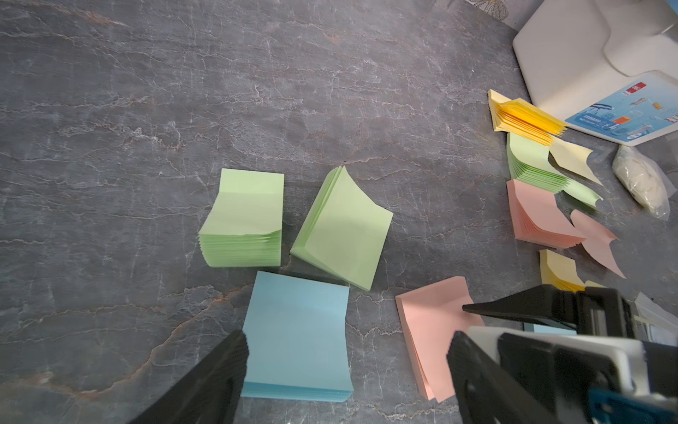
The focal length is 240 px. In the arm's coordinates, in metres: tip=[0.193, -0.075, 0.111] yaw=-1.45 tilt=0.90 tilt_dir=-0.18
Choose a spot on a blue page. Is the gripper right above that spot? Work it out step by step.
Blue page: at (295, 330)
Spot straight below the gripper: (302, 329)
Gap right in the image ≈ -0.005 m
Gap up in the image ≈ -0.001 m
Image right, in the arm's axes = (cos(yaw), sin(yaw)) = (cos(-1.45), sin(-1.45)) = (0.121, -0.993)
Image up, in the arm's axes = (-sin(yaw), cos(yaw)) = (0.993, 0.121)
Move = gap right × image right + gap up × image up = -0.005 × (0.121, -0.993) + (-0.001) × (0.993, 0.121) = (-0.002, 0.005) m
Goal = tip + move = (0.193, -0.075) + (-0.002, 0.005) = (0.191, -0.070) m
Length of the move = √((-0.002)² + 0.005²) = 0.005 m
Lined up (within 0.02 m)? 0.005 < 0.02, so yes
